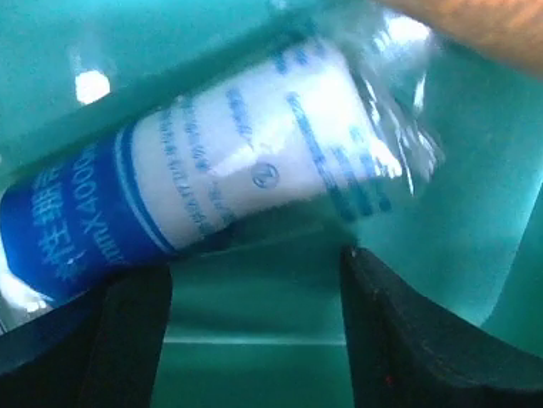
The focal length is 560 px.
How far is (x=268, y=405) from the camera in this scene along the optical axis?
6.22 inches

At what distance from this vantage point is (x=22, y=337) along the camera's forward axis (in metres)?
0.09

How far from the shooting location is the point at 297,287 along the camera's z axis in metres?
0.16

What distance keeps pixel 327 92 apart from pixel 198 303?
0.08 m

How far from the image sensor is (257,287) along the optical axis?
0.16 metres

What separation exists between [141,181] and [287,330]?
80 mm

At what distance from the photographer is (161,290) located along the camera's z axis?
139 mm

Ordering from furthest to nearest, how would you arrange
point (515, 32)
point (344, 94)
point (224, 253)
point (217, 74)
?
point (224, 253)
point (217, 74)
point (344, 94)
point (515, 32)

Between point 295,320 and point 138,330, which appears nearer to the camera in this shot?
point 138,330

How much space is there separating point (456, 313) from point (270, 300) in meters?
0.06

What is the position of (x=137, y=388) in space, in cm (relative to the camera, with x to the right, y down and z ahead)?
(-2.8, 3.8, 11.7)

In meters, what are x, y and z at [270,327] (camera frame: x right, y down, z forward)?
(0.000, 0.037, 0.168)

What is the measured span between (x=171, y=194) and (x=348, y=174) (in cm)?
3.4

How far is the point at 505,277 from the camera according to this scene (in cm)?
15.9

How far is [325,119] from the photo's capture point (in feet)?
0.33

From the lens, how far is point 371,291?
0.11 metres

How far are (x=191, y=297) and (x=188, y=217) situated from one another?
0.06 meters

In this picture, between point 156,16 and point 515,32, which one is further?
point 156,16

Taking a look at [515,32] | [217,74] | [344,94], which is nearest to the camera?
[515,32]

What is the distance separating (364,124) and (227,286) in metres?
0.07

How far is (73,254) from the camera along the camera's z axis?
0.373 ft

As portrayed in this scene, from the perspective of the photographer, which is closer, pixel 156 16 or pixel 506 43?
pixel 506 43

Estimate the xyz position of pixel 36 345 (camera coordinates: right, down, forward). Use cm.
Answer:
(-3.5, 2.1, 8.3)
